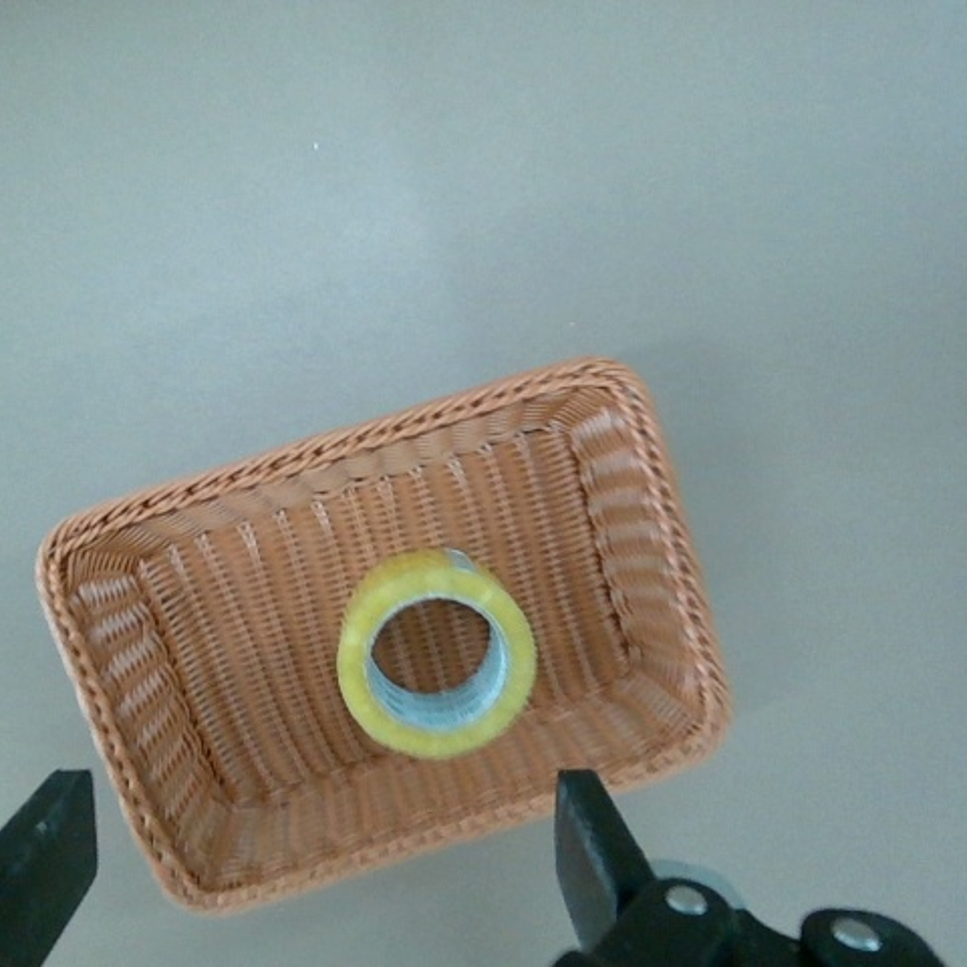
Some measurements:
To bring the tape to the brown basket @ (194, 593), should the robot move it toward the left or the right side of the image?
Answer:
Left.
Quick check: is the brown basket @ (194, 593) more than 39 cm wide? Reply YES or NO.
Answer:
NO.
